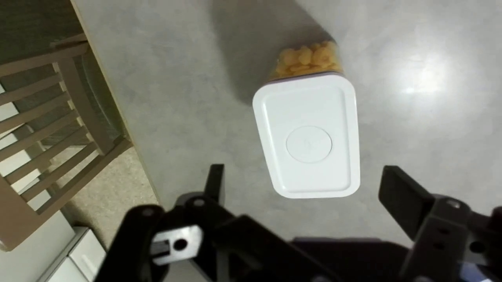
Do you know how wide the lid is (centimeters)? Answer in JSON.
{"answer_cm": 10.7}
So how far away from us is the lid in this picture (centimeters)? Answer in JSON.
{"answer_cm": 34.8}
